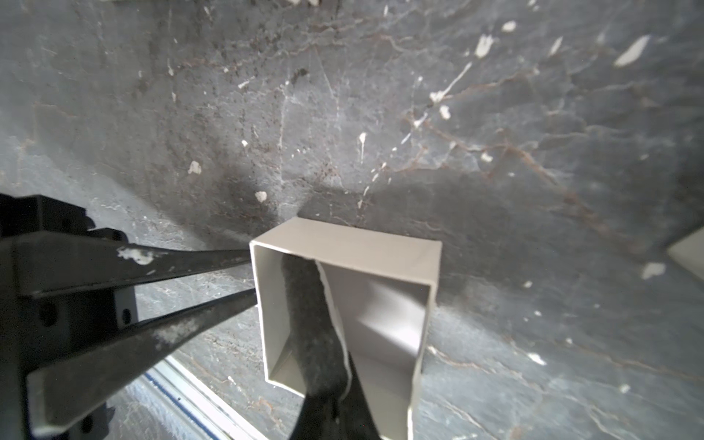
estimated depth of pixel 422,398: 12.9 centimetres
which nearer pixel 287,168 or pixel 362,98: pixel 362,98
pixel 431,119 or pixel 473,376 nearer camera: pixel 431,119
